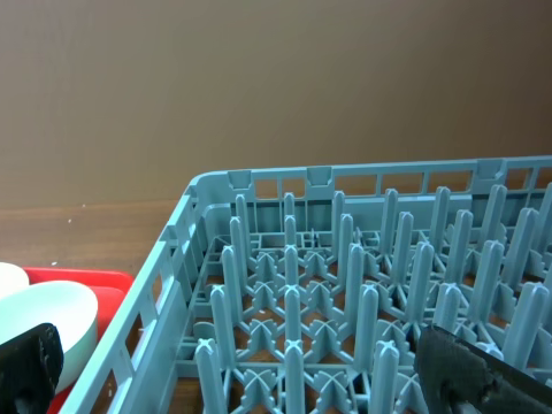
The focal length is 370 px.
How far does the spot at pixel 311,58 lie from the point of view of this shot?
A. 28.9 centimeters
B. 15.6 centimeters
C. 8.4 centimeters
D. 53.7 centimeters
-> D. 53.7 centimeters
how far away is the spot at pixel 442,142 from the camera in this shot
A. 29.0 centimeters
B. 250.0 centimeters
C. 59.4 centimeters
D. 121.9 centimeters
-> C. 59.4 centimeters
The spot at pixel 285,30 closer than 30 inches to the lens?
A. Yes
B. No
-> A. Yes
